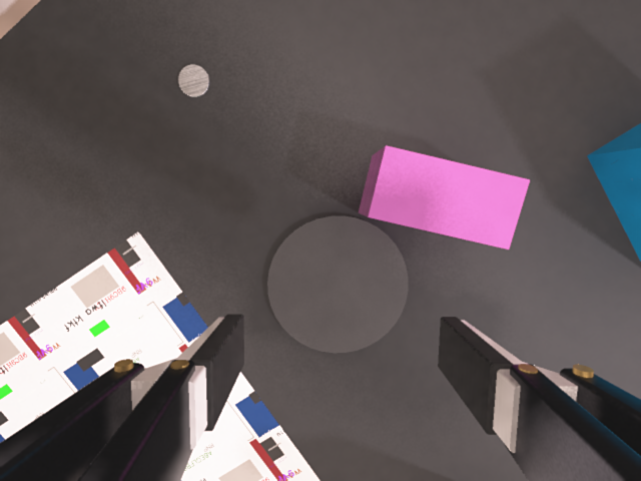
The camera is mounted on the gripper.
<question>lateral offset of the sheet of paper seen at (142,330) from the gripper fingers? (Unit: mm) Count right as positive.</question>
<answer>-133</answer>
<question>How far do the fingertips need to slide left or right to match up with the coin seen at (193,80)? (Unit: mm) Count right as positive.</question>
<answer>-88</answer>
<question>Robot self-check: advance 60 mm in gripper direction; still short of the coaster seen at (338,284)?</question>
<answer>yes</answer>
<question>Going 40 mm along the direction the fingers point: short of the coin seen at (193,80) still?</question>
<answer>yes</answer>
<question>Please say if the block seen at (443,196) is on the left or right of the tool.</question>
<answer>right</answer>
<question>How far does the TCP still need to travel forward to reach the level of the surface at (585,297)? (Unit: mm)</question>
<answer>95</answer>
